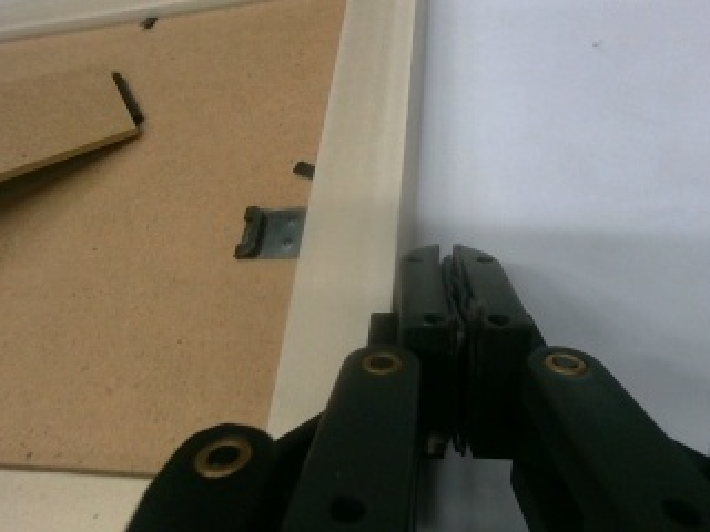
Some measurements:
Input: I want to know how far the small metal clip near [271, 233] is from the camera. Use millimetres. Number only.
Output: 158
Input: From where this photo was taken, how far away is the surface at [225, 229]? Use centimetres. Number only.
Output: 16.7
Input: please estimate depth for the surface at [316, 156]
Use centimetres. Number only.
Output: 17.1
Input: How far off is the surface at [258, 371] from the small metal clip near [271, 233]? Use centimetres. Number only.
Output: 4.9
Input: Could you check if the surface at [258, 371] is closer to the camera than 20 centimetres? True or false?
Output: True
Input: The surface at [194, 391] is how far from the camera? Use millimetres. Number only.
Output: 135
